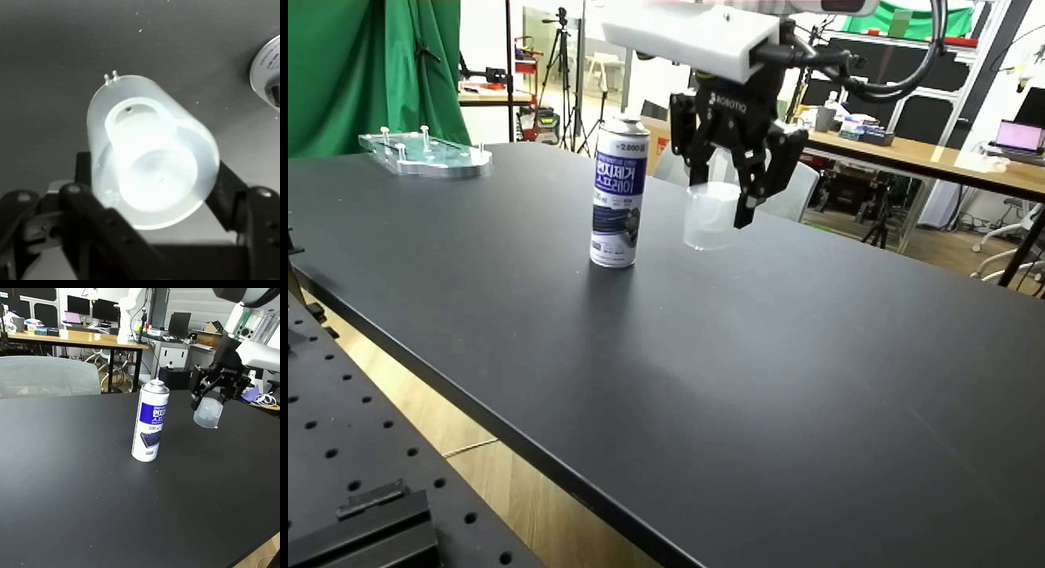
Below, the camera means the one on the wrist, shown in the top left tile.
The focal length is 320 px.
Operator: How far back from the lens is the translucent lid at [151, 151]?
[a] 14 centimeters
[b] 26 centimeters
Robot: [a] 14 centimeters
Operator: What's the depth of point [31, 103] in this frame?
[a] 27 centimeters
[b] 16 centimeters
[c] 75 centimeters
[d] 45 centimeters
Robot: [a] 27 centimeters
Operator: How far from the camera would you say point [248, 64] is?
[a] 88 centimeters
[b] 17 centimeters
[c] 51 centimeters
[d] 29 centimeters
Robot: [d] 29 centimeters
Operator: i need the depth for point [30, 239]
[a] 11 centimeters
[b] 17 centimeters
Robot: [a] 11 centimeters
Operator: Ranking point [101, 126] and point [206, 11] by distance from the camera, which comes out farther?
[a] point [206, 11]
[b] point [101, 126]
Robot: [a] point [206, 11]
Operator: distance camera point [143, 164]
[a] 14 centimeters
[b] 21 centimeters
[c] 9 centimeters
Robot: [a] 14 centimeters
Operator: From this vantage point, how far off is point [166, 74]?
[a] 14 centimeters
[b] 28 centimeters
Robot: [b] 28 centimeters
Operator: How far from point [101, 126] is the translucent lid at [151, 151]?
[a] 5 centimeters
[b] 3 centimeters
Robot: [b] 3 centimeters
